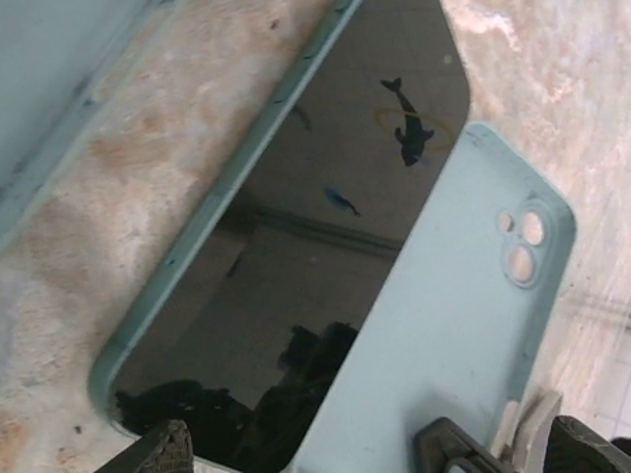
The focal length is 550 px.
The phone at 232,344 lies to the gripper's left.
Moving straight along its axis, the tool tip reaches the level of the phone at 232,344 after 1.4 in.
